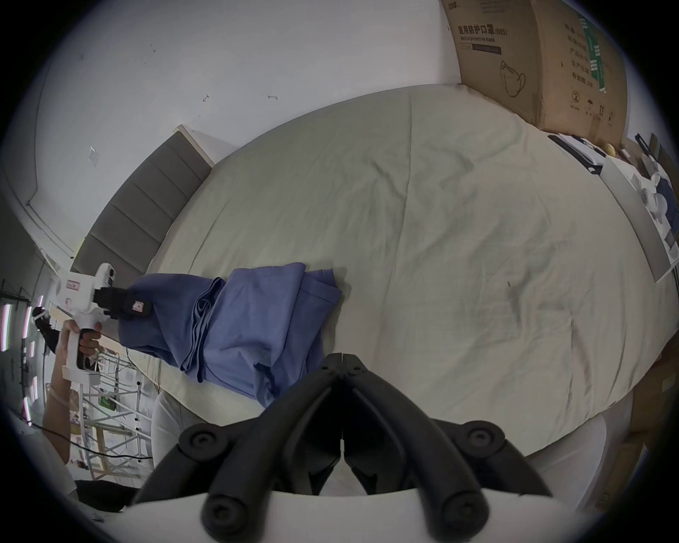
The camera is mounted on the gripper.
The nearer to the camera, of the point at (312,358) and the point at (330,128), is the point at (312,358).
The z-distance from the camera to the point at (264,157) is 60.1cm.
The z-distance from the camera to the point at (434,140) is 32.3cm.
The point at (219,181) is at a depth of 70.0cm.
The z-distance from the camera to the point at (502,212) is 20.3cm.
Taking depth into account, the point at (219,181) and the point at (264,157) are 26.5cm apart.
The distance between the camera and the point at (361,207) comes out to 29.1cm.
